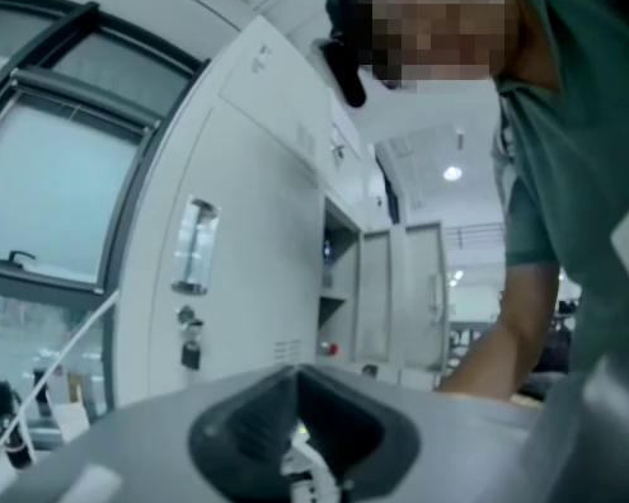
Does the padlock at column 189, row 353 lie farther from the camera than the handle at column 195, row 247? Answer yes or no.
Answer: No
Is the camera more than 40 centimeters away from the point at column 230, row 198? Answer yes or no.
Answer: No
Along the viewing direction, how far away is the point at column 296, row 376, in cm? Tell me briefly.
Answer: About 9.3 centimeters.
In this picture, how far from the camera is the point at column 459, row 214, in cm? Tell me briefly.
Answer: The point at column 459, row 214 sits about 548.2 centimeters away.
